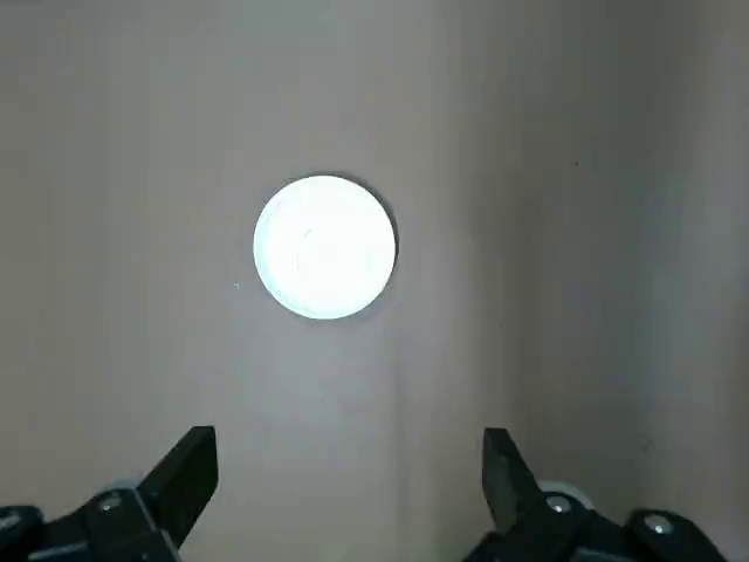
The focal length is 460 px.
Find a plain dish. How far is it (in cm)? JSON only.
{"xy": [327, 247], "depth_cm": 59.5}
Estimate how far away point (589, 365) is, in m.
0.605
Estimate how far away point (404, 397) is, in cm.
62.5
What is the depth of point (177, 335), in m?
0.630
